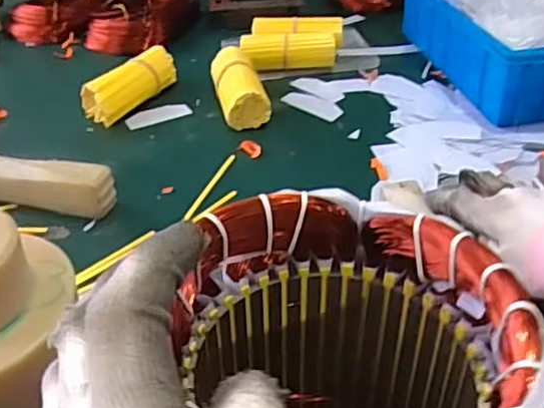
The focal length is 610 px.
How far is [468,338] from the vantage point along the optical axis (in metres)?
0.23

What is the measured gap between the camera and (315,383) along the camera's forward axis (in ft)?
1.00

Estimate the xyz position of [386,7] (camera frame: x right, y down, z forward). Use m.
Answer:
(0.168, -0.289, 0.900)

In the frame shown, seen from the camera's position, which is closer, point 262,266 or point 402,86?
point 262,266

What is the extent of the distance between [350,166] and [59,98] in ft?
1.12

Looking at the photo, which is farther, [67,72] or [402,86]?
[67,72]

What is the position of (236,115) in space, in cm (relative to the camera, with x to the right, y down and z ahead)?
(-3.5, -8.9, 61.0)

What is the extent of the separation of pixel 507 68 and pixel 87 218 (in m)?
0.40

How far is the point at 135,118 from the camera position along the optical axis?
2.089 ft

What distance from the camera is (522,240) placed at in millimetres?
377

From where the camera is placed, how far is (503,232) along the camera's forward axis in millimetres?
395

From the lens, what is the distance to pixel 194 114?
646 mm

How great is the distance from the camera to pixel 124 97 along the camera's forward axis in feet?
2.05

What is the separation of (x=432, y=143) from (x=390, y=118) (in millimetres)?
66

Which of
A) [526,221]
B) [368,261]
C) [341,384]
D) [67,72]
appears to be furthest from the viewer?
[67,72]

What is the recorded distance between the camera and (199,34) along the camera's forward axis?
0.83m

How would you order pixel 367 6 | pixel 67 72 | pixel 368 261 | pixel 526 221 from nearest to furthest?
pixel 368 261 < pixel 526 221 < pixel 67 72 < pixel 367 6

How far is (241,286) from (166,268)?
0.264 feet

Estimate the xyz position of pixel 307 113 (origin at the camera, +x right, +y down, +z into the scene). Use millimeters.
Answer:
(37, -96, 649)

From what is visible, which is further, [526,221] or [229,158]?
[229,158]

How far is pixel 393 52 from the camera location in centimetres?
75.4

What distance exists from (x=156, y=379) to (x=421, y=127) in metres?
0.50

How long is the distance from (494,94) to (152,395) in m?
0.53
